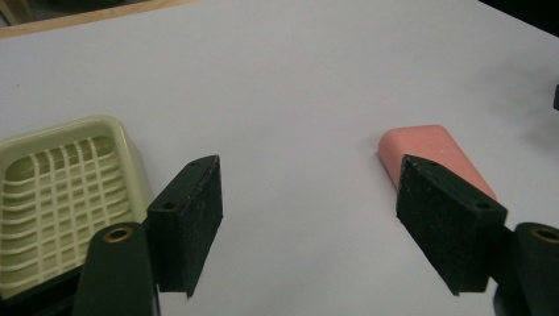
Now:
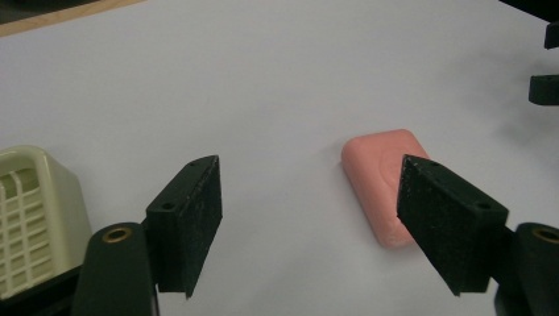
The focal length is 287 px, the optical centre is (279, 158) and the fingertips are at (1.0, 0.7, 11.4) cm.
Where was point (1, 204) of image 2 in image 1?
[80, 165]
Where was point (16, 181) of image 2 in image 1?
[91, 146]
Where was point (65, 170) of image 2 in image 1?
[131, 141]
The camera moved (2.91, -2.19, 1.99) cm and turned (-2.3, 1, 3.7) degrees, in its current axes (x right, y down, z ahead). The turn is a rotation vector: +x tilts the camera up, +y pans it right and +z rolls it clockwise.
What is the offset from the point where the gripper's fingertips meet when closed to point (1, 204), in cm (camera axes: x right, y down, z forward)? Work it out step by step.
In image 1: (80, 165)
Lens distortion: small
With the camera's turn undone = (80, 165) rotated by (2.3, -1, -3.7) degrees = (73, 167)
Shift in x = 73 - 1 = 72 px
Pixels from centre = 73 - 279 = -206 px
Depth = (focal length × move right - pixels from centre × move ahead) / shift = (287 × 2.91 - (-206) × 1.99) / 72 = (835.17 - (-409.94)) / 72 = 1245.11 / 72 = 17.3 cm
Right of the camera = (x - centre x) × depth / focal length = (1 - 279) × 17.3 / 287 = -16.8 cm
Down from the camera = (y - centre y) × depth / focal length = (204 - 158) × 17.3 / 287 = 2.8 cm
Offset = (right, down, depth) - fingertips = (-16.8, 2.8, 17.3) - (1.0, 0.7, 11.4) = (-17.8, 2.1, 5.9) cm
Between the fingers? no
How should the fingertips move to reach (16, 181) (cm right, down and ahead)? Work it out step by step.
In image 1: (91, 146)
Lens distortion: small
With the camera's turn undone = (91, 146) rotated by (2.3, -1, -3.7) degrees = (83, 147)
Shift in x = 83 - 16 = 67 px
Pixels from centre = 83 - 279 = -196 px
Depth = (focal length × move right - pixels from centre × move ahead) / shift = (287 × 2.91 - (-196) × 1.99) / 67 = (835.17 - (-390.04)) / 67 = 1225.21 / 67 = 18.3 cm
Right of the camera ≈ -17.0 cm
Down from the camera ≈ 1.5 cm
Offset = (right, down, depth) - fingertips = (-17.0, 1.5, 18.3) - (1.0, 0.7, 11.4) = (-18.0, 0.8, 6.9) cm
Between the fingers? no
